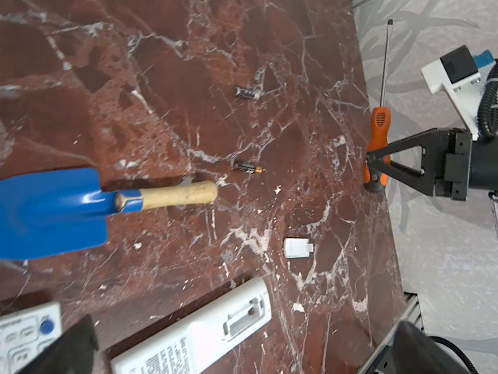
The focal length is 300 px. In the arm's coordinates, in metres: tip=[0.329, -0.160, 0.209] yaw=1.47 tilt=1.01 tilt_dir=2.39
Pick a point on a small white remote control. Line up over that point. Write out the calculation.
Small white remote control: pixel (6, 341)
Going straight down, the gripper lands at: (57, 293)
Offset right in the image ≈ -0.030 m
Offset up in the image ≈ -0.024 m
Image right, in the arm's axes = (cos(yaw), sin(yaw)) = (cos(1.47), sin(1.47)) = (0.101, 0.995)
Image up, in the arm's axes = (-sin(yaw), cos(yaw)) = (-0.995, 0.101)
Move = offset right × image right + offset up × image up = -0.030 × (0.101, 0.995) + (-0.024) × (-0.995, 0.101) = (0.021, -0.032) m
Target = tip + move = (0.329, -0.160) + (0.021, -0.032) = (0.350, -0.192) m
Length of the move = √(0.021² + (-0.032)²) = 0.038 m
Lined up already (within 0.02 m)? 0.038 ≥ 0.02, so no
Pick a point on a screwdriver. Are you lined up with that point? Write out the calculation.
Screwdriver: pixel (380, 117)
Going straight down, the gripper lands at: (57, 293)
Offset right in the image ≈ 0.298 m
Offset up in the image ≈ 0.182 m
Image right, in the arm's axes = (cos(yaw), sin(yaw)) = (cos(1.47), sin(1.47)) = (0.101, 0.995)
Image up, in the arm's axes = (-sin(yaw), cos(yaw)) = (-0.995, 0.101)
Move = offset right × image right + offset up × image up = 0.298 × (0.101, 0.995) + 0.182 × (-0.995, 0.101) = (-0.151, 0.315) m
Target = tip + move = (0.329, -0.160) + (-0.151, 0.315) = (0.178, 0.155) m
Length of the move = √((-0.151)² + 0.315²) = 0.349 m
Lined up (within 0.02 m)? 0.349 ≥ 0.02, so no
